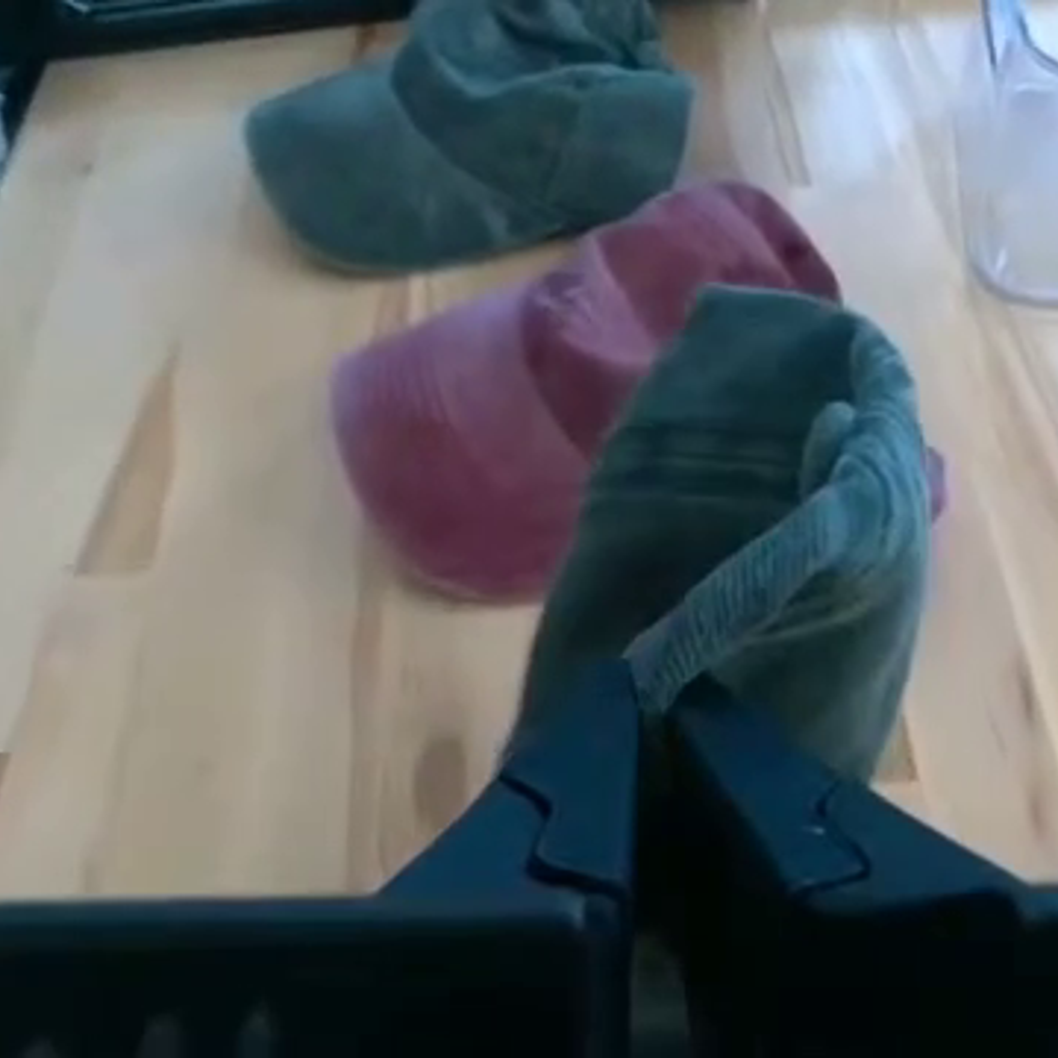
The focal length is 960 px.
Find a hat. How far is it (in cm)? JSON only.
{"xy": [489, 142], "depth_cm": 42.2}
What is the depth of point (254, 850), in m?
0.311
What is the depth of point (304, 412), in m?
0.405
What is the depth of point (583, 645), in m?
0.137
